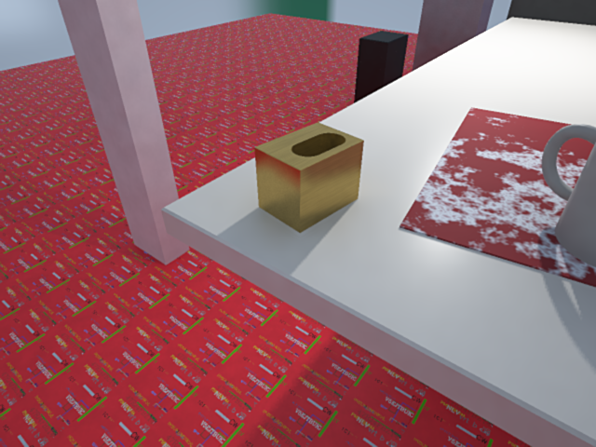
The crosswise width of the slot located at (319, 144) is 2.4 centimetres.
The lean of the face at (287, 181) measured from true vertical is 0°.
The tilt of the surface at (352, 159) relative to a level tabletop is 90°.
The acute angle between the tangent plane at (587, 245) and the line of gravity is 0°.
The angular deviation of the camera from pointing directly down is 54°.
